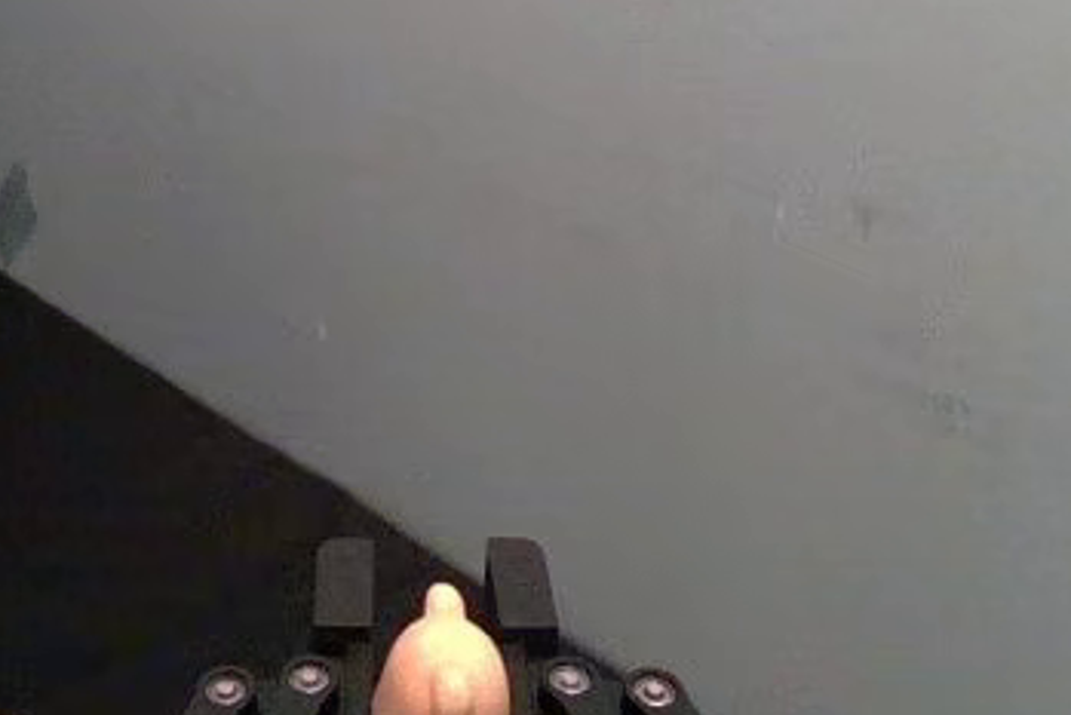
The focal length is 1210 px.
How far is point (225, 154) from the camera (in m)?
0.692
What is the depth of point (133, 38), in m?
0.750
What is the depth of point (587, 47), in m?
0.512
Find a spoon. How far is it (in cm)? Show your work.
Position in the image: (437, 685)
Edge pixels: (372, 695), (510, 695)
Size in pixels = 510 - 372 = 138 px
Real size: about 1.5 cm
Depth = focal length * real size / size in pixels = 1210 * 1.5 / 138 = 13.2 cm
